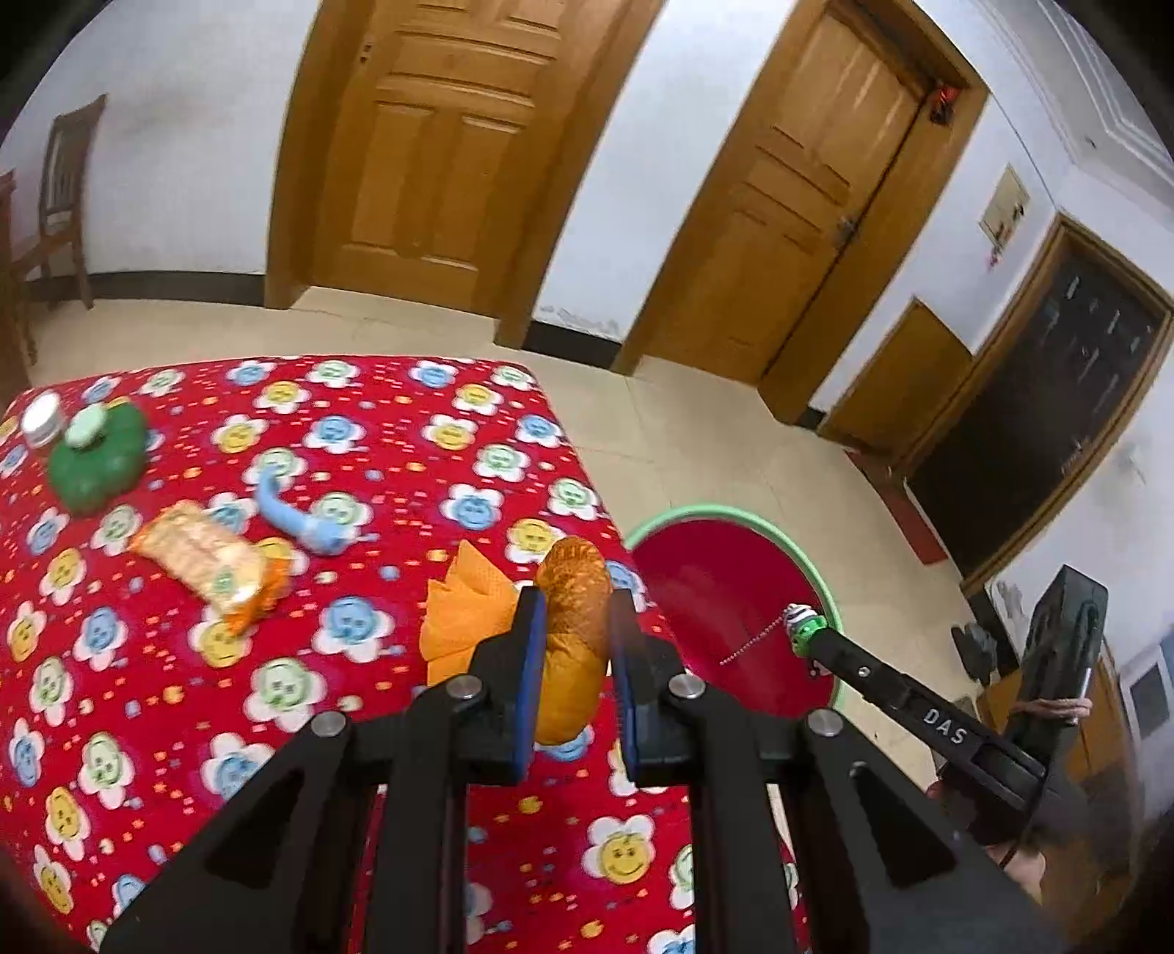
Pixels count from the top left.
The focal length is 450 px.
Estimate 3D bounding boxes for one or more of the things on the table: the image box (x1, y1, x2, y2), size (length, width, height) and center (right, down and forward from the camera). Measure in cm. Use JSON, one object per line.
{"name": "blue curved object", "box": [255, 468, 351, 556], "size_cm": [6.9, 2.2, 1.8], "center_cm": [-16.2, 2.4, 21.3]}

